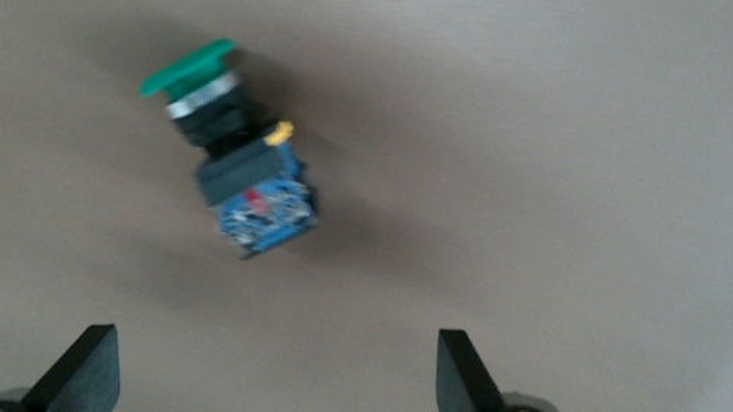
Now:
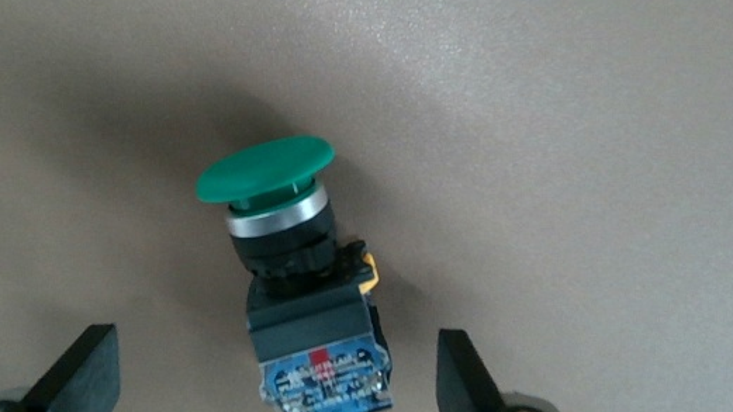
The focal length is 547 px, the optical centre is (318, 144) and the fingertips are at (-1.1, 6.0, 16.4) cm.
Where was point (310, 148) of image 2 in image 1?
[217, 43]
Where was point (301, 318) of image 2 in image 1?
[231, 169]
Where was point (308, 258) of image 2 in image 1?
[227, 122]
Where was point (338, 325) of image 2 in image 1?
[259, 169]
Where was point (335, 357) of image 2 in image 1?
[262, 194]
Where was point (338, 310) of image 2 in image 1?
[257, 158]
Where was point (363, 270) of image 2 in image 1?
[273, 126]
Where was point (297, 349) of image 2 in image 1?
[233, 192]
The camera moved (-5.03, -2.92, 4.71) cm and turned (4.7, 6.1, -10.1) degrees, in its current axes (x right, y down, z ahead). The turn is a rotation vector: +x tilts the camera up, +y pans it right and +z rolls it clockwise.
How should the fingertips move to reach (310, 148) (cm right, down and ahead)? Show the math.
Match in image 1: (217, 43)
Lens distortion: small
With the camera's turn undone = (217, 43) rotated by (-4.7, -6.1, 10.1) degrees = (173, 65)
Disparity in x = 173 − 310 = -137 px
Pixels from centre = 173 − 318 = -145 px
Depth = (focal length × move right − pixels from centre × move ahead) ÷ disparity = (547 × (-5.03) − (-145) × 4.71) ÷ (-137) = (-2751.41 − (-682.95)) ÷ (-137) = -2068.46 ÷ (-137) = 15.1 cm
Right of the camera = (x − centre x) × depth ÷ focal length = (310 − 318) × 15.1 ÷ 547 = -0.2 cm
Down from the camera = (y − centre y) × depth ÷ focal length = (148 − 144) × 15.1 ÷ 547 = 0.1 cm
From the fingertips = (right, down, depth) − fingertips = (-0.2, 0.1, 15.1) − (-1.1, 6.0, 16.4) = (0.9, -5.9, -1.3) cm
Would the fingertips close on that exact spot? no
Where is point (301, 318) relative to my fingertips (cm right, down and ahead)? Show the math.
Match in image 1: (231, 169)
Lens distortion: small
With the camera's turn undone = (231, 169) rotated by (-4.7, -6.1, 10.1) degrees = (162, 194)
Disparity in x = 162 − 301 = -139 px
Pixels from centre = 162 − 318 = -156 px
Depth = (focal length × move right − pixels from centre × move ahead) ÷ disparity = (547 × (-5.03) − (-156) × 4.71) ÷ (-139) = (-2751.41 − (-734.76)) ÷ (-139) = -2016.65 ÷ (-139) = 14.5 cm
Right of the camera = (x − centre x) × depth ÷ focal length = (301 − 318) × 14.5 ÷ 547 = -0.5 cm
Down from the camera = (y − centre y) × depth ÷ focal length = (318 − 144) × 14.5 ÷ 547 = 4.6 cm
From the fingertips = (right, down, depth) − fingertips = (-0.5, 4.6, 14.5) − (-1.1, 6.0, 16.4) = (0.6, -1.4, -1.9) cm
Would the fingertips close on that exact spot? maybe
